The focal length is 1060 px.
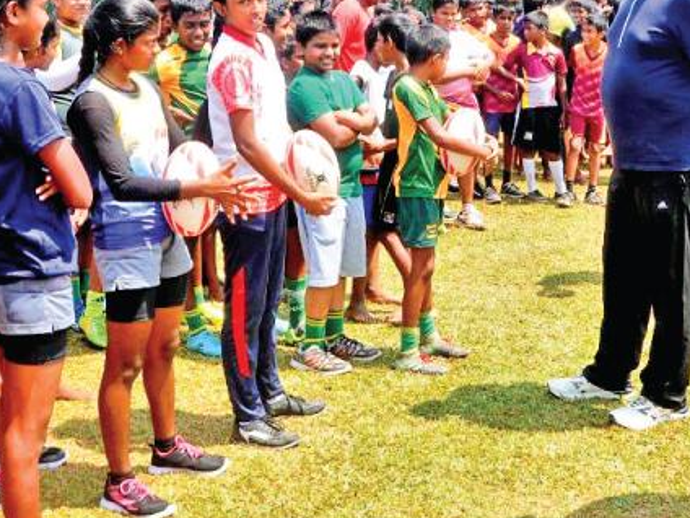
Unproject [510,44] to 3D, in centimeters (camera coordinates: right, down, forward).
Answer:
(167, -217, 1083)

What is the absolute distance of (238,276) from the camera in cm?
476

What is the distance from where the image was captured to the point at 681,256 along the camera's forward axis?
510 cm

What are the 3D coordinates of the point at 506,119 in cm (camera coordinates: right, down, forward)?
(167, -144, 1108)

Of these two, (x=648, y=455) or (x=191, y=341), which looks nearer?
(x=648, y=455)

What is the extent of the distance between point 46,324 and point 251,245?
149cm

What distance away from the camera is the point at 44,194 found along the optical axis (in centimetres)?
330

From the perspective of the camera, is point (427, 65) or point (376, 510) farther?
point (427, 65)

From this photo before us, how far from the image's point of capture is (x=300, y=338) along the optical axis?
21.7 ft

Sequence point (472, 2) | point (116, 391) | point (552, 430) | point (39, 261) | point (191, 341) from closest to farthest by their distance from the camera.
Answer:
point (39, 261) < point (116, 391) < point (552, 430) < point (191, 341) < point (472, 2)

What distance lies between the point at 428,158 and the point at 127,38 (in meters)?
2.37

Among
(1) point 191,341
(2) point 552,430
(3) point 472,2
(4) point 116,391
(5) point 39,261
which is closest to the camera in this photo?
(5) point 39,261

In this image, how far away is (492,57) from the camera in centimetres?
998

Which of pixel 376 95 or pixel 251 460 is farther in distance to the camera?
pixel 376 95

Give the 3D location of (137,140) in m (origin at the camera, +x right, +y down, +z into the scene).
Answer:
(-0.81, -0.46, 4.11)

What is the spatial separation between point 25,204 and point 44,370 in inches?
21.2

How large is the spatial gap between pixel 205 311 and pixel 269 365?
1.97 meters

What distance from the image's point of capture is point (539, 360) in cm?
624

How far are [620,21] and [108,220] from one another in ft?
8.53

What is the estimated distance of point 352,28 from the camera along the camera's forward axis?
9.26m

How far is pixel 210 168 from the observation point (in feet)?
14.0

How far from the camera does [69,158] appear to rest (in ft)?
10.7

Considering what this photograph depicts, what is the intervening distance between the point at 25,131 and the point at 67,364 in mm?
3358
